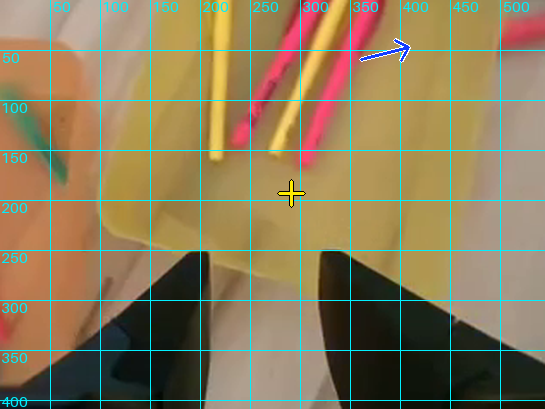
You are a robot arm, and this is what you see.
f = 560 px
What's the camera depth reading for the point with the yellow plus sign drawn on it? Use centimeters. approx. 36.1 cm
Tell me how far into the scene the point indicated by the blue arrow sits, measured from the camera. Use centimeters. approx. 38.2 cm
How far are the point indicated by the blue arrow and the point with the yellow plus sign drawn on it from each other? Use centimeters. approx. 12.9 cm
